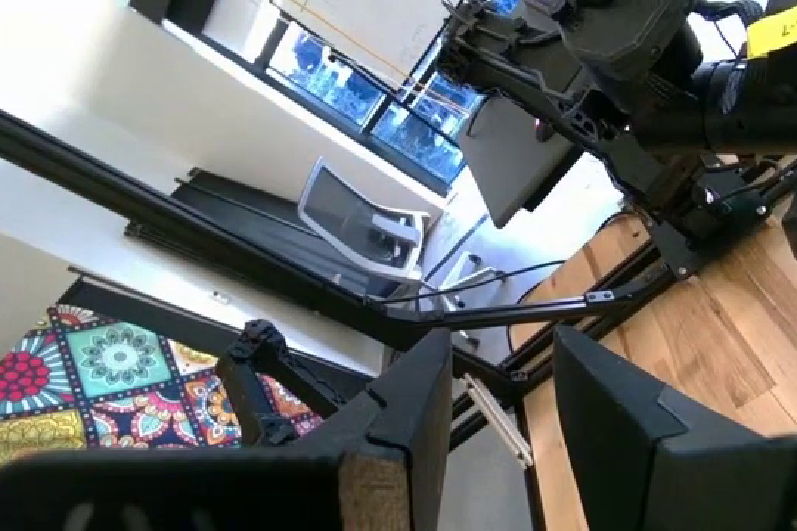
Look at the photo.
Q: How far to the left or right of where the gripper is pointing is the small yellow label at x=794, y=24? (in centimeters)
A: 14.1 centimeters right.
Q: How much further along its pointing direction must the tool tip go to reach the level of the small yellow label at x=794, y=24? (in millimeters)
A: Approx. 143 millimeters.
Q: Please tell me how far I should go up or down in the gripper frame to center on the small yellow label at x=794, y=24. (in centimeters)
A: 8.2 centimeters up.
